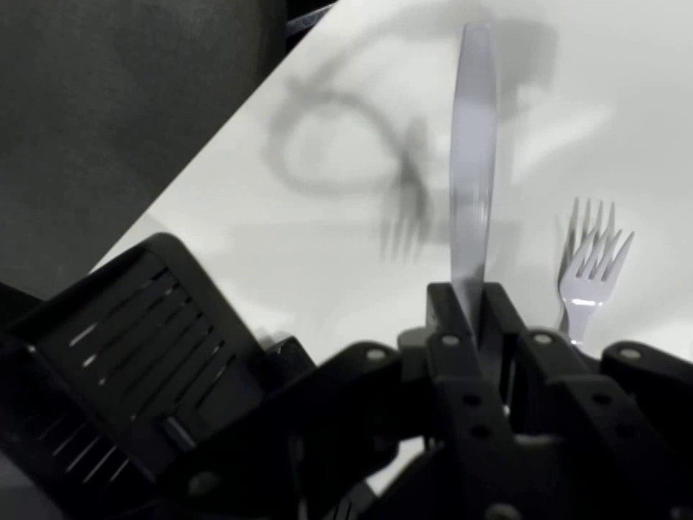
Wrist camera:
Input: In this picture, how far from the camera is the spot at x=120, y=123? Tell me briefly.
Output: Close to 22.9 inches.
Input: Tell me whether the spot at x=79, y=80 is closer to the camera than the spot at x=674, y=292.
Output: no
Input: If I'm looking through this camera, how far away is the spot at x=3, y=209? Tell me briefly.
Output: 26.1 inches from the camera.
Input: The spot at x=250, y=91 or the spot at x=190, y=393, farther from camera? Answer in a sentence.
Output: The spot at x=250, y=91 is further.
Input: Let me know the depth of the spot at x=290, y=176. Tell me briefly.
Output: Close to 10.8 inches.
Input: Give me the direct distance from the spot at x=120, y=123 to the spot at x=79, y=80. Tell me briefly.
Output: About 2.3 inches, straight-line.
